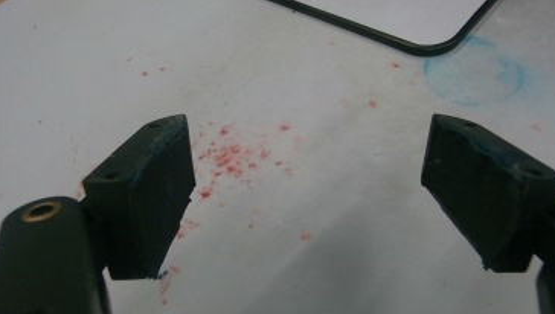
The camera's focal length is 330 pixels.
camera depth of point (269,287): 129 millimeters
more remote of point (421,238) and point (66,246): Point (421,238)
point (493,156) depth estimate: 76 millimeters
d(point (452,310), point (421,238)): 26 millimeters
